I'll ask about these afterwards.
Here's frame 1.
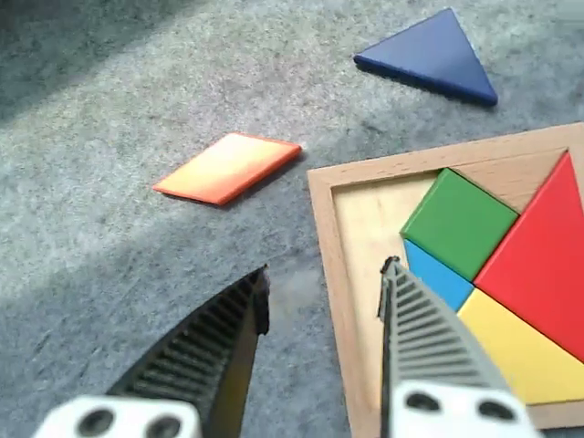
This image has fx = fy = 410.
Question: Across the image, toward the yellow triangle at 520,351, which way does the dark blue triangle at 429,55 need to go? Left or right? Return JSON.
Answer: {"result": "right"}

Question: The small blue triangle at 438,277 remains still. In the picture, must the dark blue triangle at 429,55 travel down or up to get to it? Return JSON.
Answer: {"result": "down"}

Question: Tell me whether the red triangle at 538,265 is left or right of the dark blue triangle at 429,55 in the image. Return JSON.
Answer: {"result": "right"}

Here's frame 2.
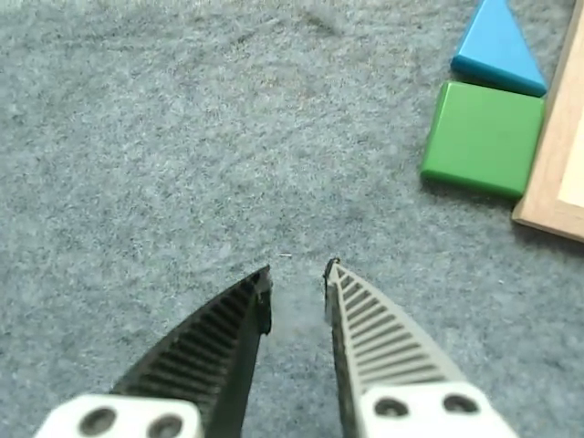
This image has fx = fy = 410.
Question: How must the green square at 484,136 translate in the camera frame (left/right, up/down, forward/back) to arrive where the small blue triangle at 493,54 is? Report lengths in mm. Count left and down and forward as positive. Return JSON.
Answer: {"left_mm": -5, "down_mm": -30, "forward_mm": 3}

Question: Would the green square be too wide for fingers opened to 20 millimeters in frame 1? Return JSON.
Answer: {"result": true}

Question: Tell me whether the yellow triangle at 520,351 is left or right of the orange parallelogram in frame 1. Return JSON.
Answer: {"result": "right"}

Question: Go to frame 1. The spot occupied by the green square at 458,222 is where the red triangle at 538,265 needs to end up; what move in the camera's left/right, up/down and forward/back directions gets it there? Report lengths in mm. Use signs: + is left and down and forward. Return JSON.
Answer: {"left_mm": 31, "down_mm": -18, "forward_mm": 5}

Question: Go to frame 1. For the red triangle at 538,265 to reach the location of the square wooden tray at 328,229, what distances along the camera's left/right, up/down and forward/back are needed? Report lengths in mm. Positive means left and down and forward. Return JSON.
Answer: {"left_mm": 85, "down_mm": -14, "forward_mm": 15}

